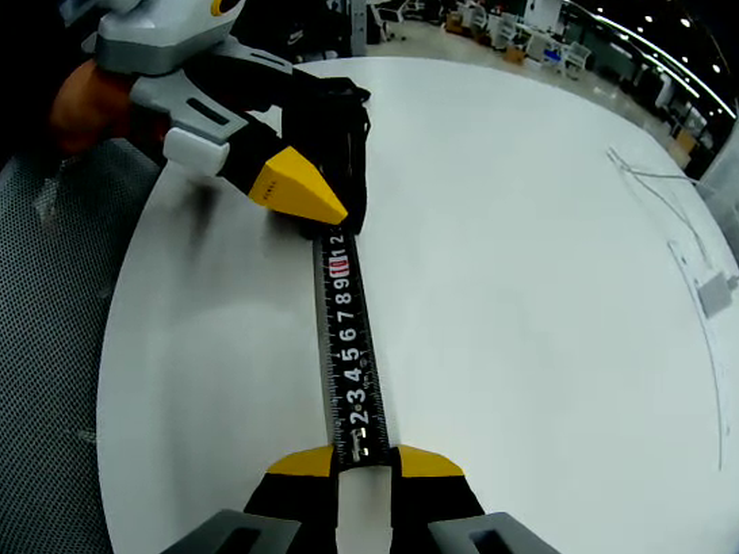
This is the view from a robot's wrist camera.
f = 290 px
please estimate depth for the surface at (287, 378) 5.3in
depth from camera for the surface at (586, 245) 7.1in
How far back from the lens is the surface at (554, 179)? 8.5in
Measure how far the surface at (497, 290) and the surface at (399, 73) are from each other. 13.5in
